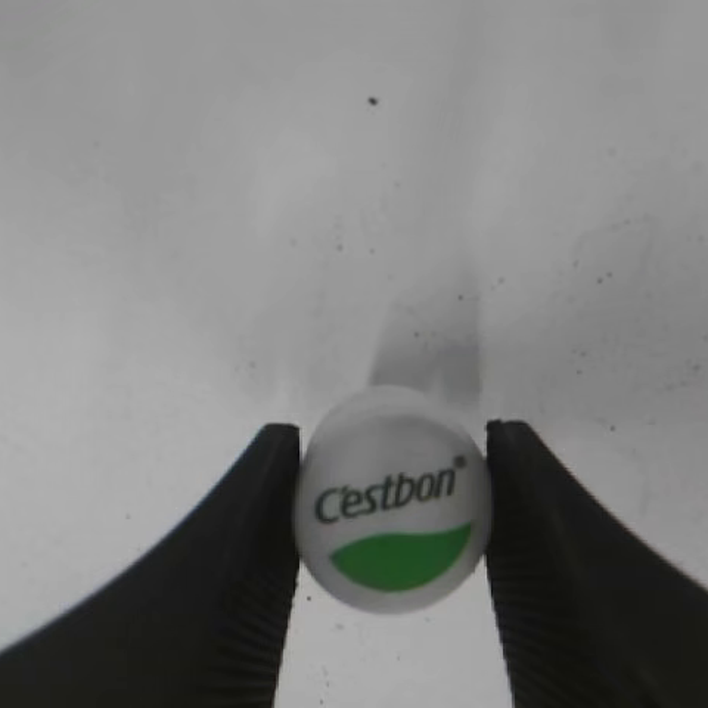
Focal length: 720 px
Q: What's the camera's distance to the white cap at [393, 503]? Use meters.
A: From the viewpoint of this photo, the white cap at [393, 503] is 0.104 m away.
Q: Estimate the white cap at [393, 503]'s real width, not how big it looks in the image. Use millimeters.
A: The width across the white cap at [393, 503] works out to 28 mm.
